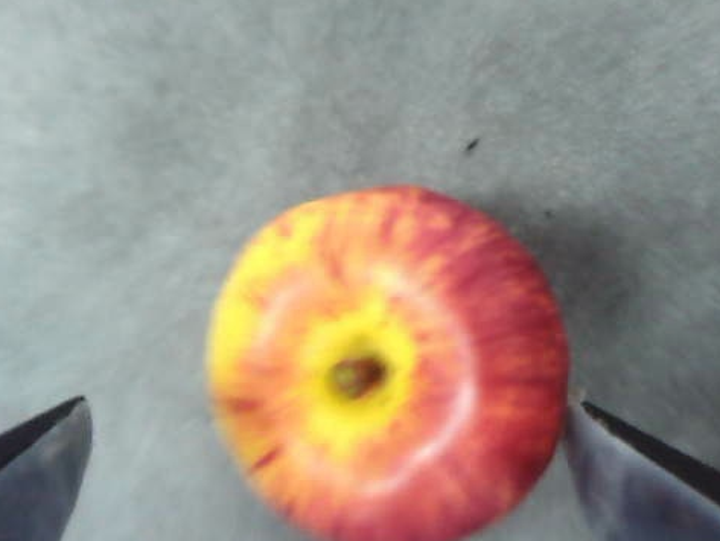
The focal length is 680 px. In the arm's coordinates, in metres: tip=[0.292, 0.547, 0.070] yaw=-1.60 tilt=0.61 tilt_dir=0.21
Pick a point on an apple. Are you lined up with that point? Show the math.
Apple: at (388, 364)
Going straight down, the gripper lands at: (335, 415)
Gap right in the picture ≈ 0.012 m
Gap up in the picture ≈ 0.008 m
Picture right, in the arm's axes = (cos(yaw), sin(yaw)) = (cos(-1.60), sin(-1.60)) = (-0.029, -1.000)
Picture up, in the arm's axes = (-sin(yaw), cos(yaw)) = (1.000, -0.029)
Move = gap right × picture right + gap up × picture up = 0.012 × (-0.029, -1.000) + 0.008 × (1.000, -0.029) = (0.008, -0.012) m
New position = tip + move = (0.292, 0.547) + (0.008, -0.012) = (0.300, 0.535) m
Distance to move = √(0.008² + (-0.012)²) = 0.014 m
Lined up (within 0.02 m)? 0.014 < 0.02, so yes
